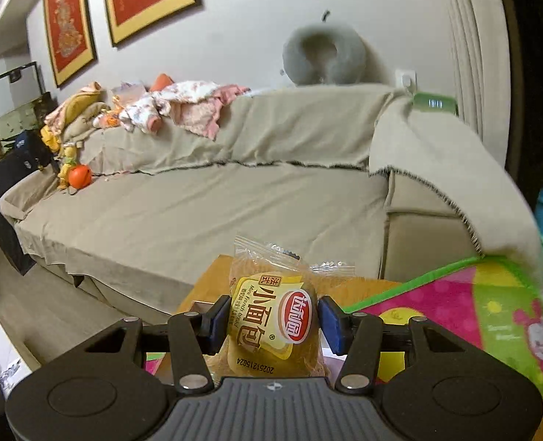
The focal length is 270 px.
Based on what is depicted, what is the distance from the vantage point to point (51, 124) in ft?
4.365

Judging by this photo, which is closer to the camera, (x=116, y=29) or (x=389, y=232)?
(x=389, y=232)

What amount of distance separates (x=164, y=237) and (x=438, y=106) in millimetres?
898

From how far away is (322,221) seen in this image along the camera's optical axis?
0.633 m

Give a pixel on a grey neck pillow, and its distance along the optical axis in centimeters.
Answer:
(324,55), 88.3 centimeters

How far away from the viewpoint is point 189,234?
0.682m

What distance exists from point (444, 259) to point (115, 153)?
5.071 ft

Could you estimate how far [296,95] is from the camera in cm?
86.8

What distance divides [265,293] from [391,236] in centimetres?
28.0

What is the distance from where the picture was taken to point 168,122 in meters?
1.089

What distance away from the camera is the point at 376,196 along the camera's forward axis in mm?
697

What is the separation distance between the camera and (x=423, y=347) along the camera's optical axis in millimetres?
63

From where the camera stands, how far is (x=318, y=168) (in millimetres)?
886

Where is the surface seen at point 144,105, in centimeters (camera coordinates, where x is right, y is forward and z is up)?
(-56.7, 105.9, 52.3)

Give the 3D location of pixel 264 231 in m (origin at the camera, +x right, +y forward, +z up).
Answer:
(-0.017, 0.633, -0.025)

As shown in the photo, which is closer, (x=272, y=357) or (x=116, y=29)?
(x=272, y=357)

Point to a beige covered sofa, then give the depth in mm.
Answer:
(215, 202), 790 mm

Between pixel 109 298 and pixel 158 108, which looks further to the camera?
pixel 158 108

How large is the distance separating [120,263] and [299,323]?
71.4 cm
